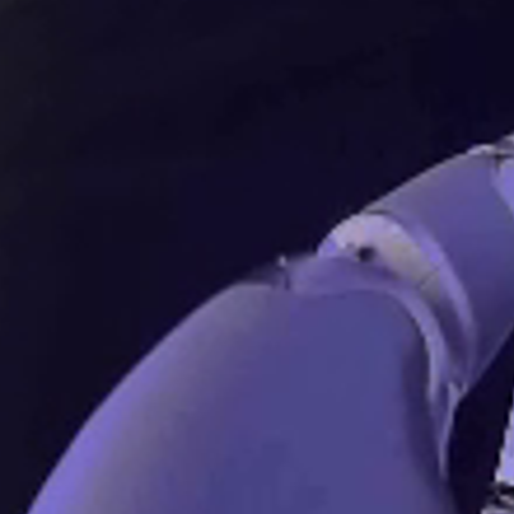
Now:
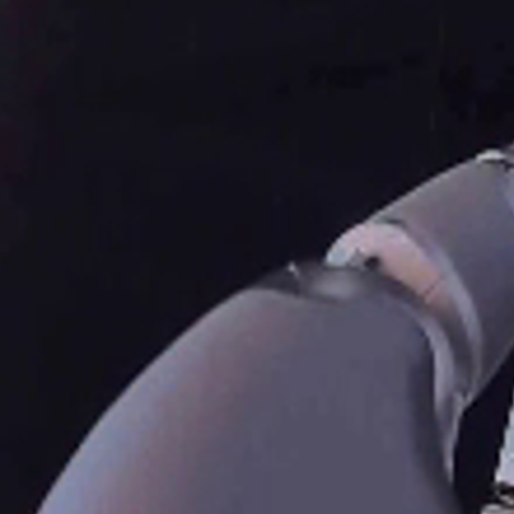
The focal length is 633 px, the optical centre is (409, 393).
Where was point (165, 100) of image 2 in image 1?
[141, 133]
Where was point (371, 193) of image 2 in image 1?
[360, 193]
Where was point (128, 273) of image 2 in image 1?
[123, 308]
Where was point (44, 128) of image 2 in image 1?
[26, 184]
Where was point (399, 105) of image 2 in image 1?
[371, 92]
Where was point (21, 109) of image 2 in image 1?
[1, 170]
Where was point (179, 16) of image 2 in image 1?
[146, 49]
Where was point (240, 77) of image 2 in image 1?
[212, 96]
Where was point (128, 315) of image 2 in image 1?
[127, 349]
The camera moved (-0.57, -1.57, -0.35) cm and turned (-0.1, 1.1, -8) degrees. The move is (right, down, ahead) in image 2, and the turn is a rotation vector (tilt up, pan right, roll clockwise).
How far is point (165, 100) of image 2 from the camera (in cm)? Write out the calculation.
Match in image 1: (141, 133)
Lens distortion: too large to triangulate
Estimated depth ≈ 76.7 cm
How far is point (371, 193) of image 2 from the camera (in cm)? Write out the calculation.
Match in image 1: (360, 193)
Lens distortion: too large to triangulate
Estimated depth ≈ 61.6 cm
